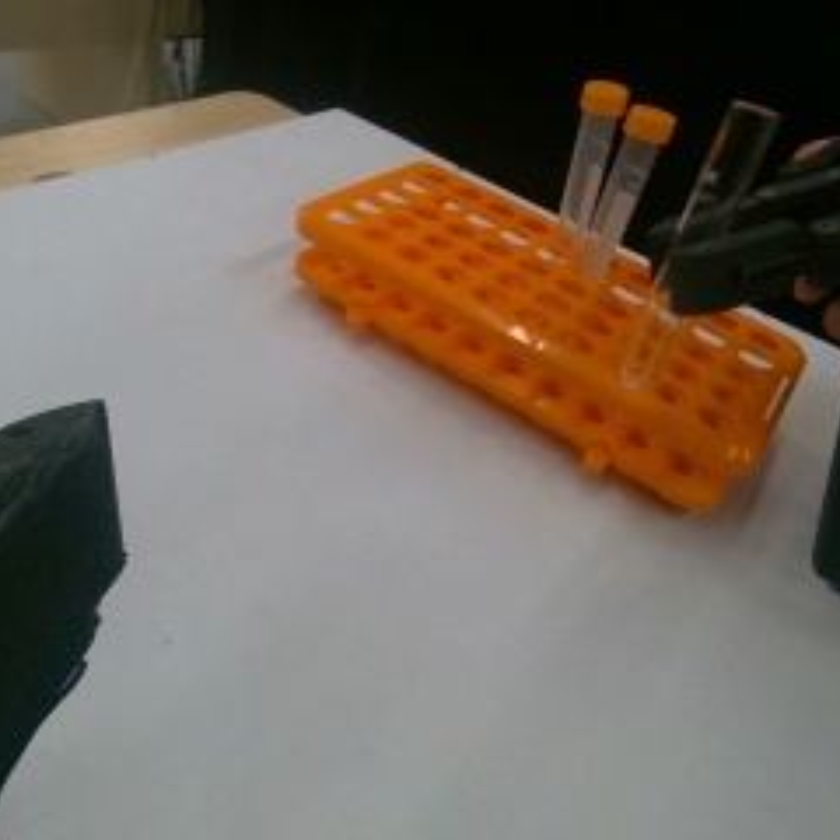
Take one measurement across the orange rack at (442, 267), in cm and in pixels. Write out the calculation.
True size ≈ 24.2 cm
Edge pixels: (301, 210), (769, 441)
Size in pixels = √((769 − 301)² + (441 − 210)²) = 522 px
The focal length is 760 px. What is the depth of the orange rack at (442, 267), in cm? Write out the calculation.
Depth = focal length × true size ÷ size in pixels = 760 × 24.2 ÷ 522 = 35.2 cm
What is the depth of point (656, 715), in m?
0.26
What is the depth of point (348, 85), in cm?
138.1
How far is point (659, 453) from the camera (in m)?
0.33
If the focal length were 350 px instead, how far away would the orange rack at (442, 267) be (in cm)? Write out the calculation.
Depth = focal length × true size ÷ size in pixels = 350 × 24.2 ÷ 522 = 16.2 cm
